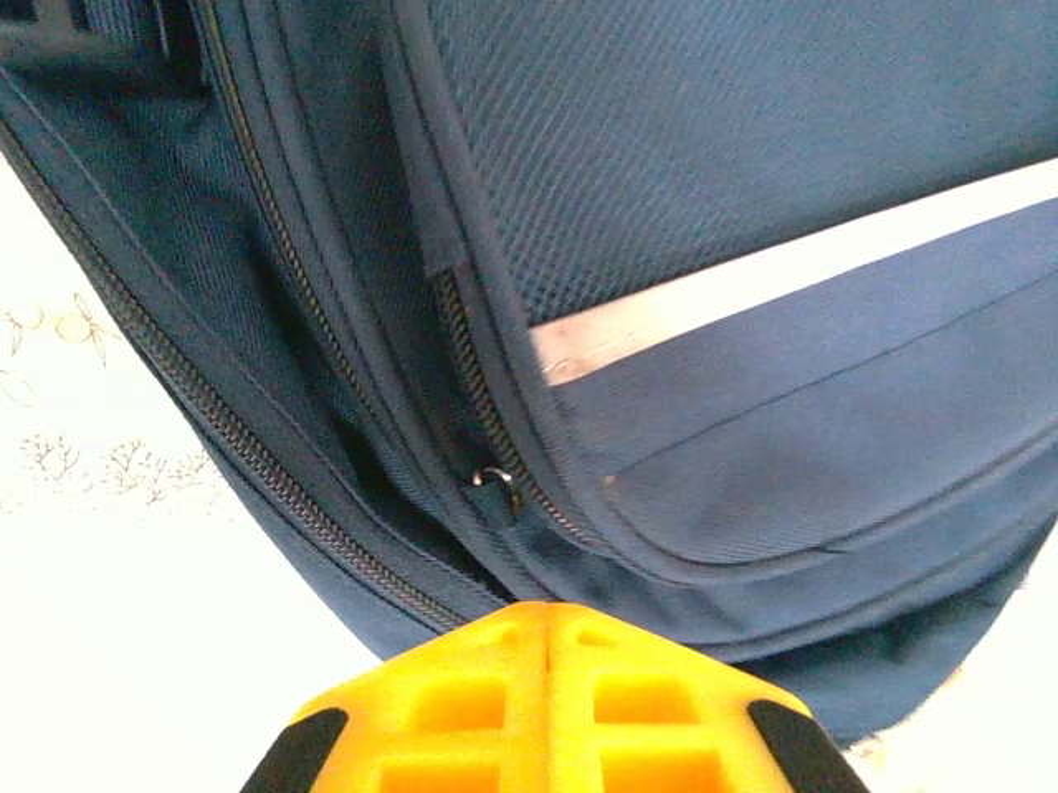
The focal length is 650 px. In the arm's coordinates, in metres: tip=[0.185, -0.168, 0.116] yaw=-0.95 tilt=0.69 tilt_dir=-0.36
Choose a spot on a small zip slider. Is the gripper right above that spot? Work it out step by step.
Small zip slider: pixel (491, 474)
Spot straight below the gripper: (427, 555)
Error right in the image ~ 0.008 m
Error up in the image ~ 0.018 m
Image right, in the arm's axes = (cos(yaw), sin(yaw)) = (cos(-0.95), sin(-0.95)) = (0.582, -0.813)
Image up, in the arm's axes = (-sin(yaw), cos(yaw)) = (0.813, 0.582)
Move = error right * image right + error up * image up = 0.008 * (0.582, -0.813) + 0.018 * (0.813, 0.582) = (0.019, 0.004) m
Target = tip + move = (0.185, -0.168) + (0.019, 0.004) = (0.204, -0.164) m
Distance to move = sqrt(0.019**2 + 0.004**2) = 0.019 m
Lined up (within 0.02 m)? 0.019 < 0.02, so yes
